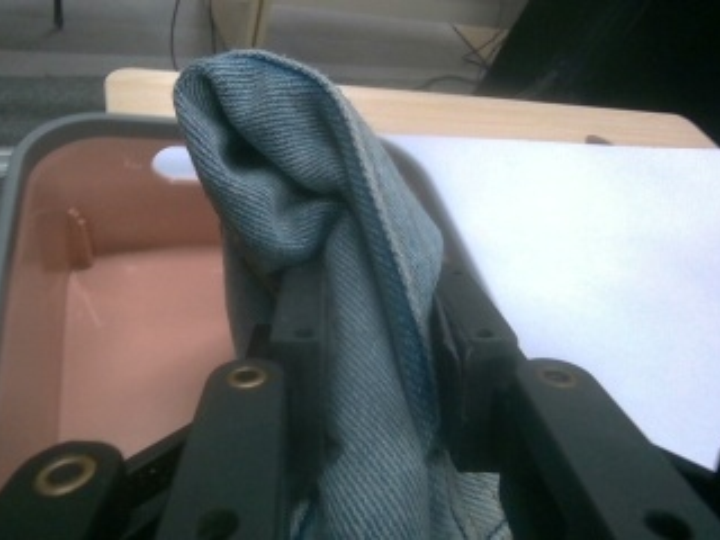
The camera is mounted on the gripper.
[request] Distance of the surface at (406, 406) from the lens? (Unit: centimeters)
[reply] 8.8 cm
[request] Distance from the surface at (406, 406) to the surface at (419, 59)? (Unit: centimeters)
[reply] 209.7 cm
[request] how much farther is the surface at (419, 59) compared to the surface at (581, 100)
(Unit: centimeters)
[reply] 41.4 cm
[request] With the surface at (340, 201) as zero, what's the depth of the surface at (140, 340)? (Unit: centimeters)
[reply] 15.9 cm
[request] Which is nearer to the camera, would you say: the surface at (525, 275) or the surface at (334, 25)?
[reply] the surface at (525, 275)
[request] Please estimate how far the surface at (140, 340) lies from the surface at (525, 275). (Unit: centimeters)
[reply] 28.1 cm
